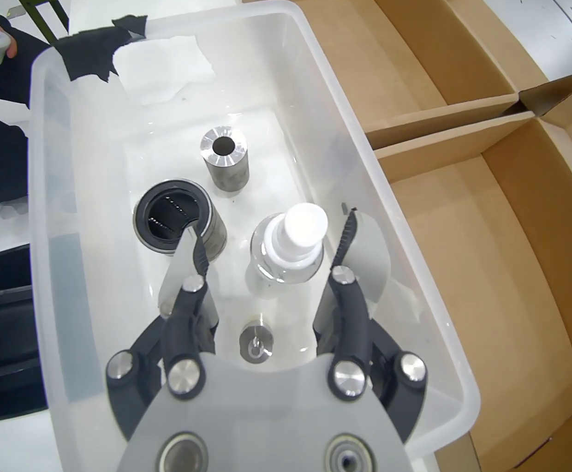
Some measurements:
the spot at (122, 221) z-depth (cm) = 19.8
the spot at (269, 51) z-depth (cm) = 18.2
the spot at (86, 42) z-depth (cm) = 12.8
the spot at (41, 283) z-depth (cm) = 9.6
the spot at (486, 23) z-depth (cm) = 21.9
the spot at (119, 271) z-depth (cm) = 18.9
